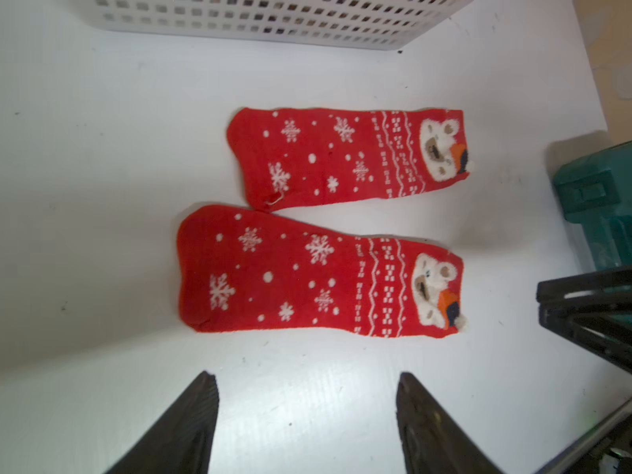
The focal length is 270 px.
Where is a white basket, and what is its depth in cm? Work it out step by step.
Location: (356, 23)
Opposite edges: (97, 24), (435, 24)
Size in the image = 435 - 97 = 338 px
Real size ≈ 26.5 cm
Distance from the camera = focal length * real size / size in the image = 270 * 26.5 / 338 = 21.2 cm
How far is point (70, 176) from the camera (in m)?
0.16
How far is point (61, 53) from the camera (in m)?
0.17
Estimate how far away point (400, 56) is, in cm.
28.0
